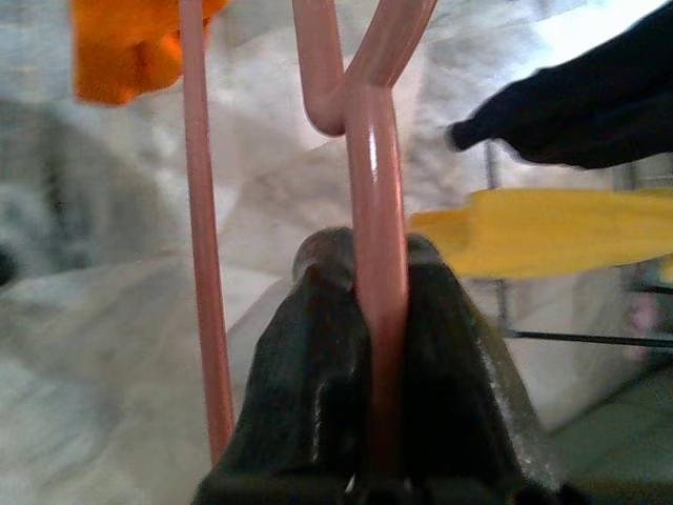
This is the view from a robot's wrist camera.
**how far is point (440, 166) from point (341, 301) in real life
Report lengths in inches. Round it.**
~43 in

**If you measured straight from point (354, 321) to point (389, 172) with a ruler, what would you get (inches)? Round it.**
~1 in

**What's the depth of point (440, 166) in this frame (inches)? Round it.**
~43 in

**the camera and point (177, 318) less than 40 in apart? (Y/N)**
Y

